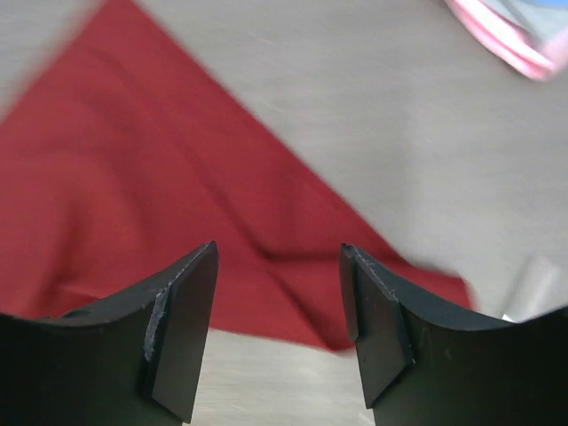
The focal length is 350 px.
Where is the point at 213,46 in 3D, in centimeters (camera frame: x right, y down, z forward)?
(-6.7, -15.3, 32.0)

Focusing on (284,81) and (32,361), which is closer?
(32,361)

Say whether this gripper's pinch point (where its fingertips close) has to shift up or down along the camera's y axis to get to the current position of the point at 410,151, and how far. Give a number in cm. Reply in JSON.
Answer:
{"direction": "up", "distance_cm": 6.9}

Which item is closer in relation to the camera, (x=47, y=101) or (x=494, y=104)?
(x=494, y=104)

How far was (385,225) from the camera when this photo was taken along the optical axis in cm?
29.2

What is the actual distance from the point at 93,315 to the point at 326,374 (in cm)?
26.3

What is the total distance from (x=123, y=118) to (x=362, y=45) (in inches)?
8.99

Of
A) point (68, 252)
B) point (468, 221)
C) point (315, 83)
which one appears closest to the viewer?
point (468, 221)

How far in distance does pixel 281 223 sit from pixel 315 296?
0.069 metres

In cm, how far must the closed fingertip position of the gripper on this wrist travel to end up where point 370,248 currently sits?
16.2

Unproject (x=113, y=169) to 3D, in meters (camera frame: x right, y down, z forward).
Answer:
(-0.163, -0.041, 0.326)

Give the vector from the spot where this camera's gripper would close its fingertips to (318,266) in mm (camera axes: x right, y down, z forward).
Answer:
(31, 28, 148)

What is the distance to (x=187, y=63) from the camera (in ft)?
1.053

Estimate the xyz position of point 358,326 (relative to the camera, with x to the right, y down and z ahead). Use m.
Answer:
(0.025, 0.039, 0.119)

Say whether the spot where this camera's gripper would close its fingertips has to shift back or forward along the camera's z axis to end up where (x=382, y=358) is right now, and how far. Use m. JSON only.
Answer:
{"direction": "back", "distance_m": 0.058}

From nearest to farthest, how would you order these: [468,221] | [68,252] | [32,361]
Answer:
1. [32,361]
2. [468,221]
3. [68,252]

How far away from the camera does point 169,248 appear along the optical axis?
316 millimetres

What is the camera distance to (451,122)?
0.287m

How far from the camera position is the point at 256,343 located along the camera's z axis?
304mm

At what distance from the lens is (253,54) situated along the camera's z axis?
1.029ft

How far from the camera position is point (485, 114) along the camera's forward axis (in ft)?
0.929

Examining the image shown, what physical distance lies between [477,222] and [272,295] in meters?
0.181

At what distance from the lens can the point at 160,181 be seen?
12.59 inches

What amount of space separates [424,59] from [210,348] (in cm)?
31.2

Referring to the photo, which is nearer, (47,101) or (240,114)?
(240,114)

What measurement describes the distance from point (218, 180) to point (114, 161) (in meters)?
0.105

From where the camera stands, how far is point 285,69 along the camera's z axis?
30.9 cm
